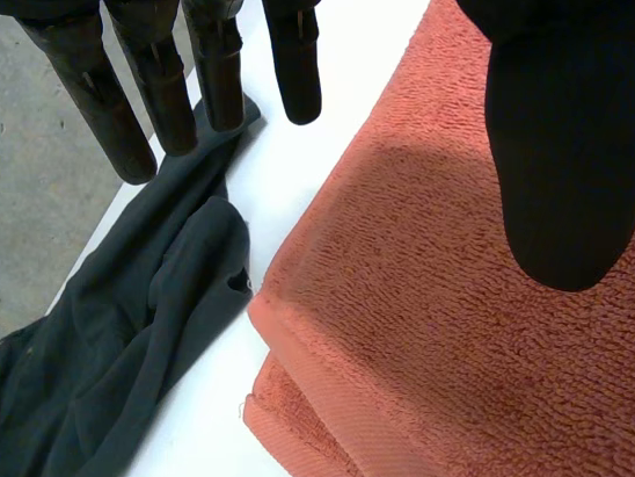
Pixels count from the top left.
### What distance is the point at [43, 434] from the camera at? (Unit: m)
0.312 m.

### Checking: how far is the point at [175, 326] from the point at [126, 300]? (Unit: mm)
72 mm.

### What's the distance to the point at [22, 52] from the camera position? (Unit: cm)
52.6 cm.

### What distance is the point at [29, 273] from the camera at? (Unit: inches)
22.9 in.

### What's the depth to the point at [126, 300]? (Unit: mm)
306 mm.

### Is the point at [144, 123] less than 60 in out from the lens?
Yep.

